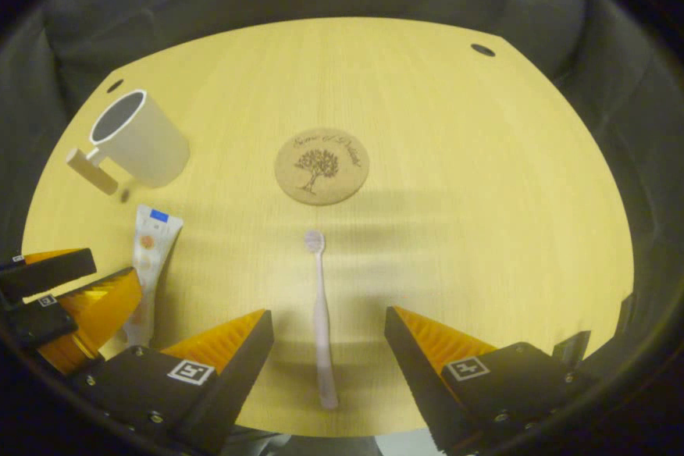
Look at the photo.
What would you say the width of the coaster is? 0.099 m
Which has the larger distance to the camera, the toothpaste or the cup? the toothpaste
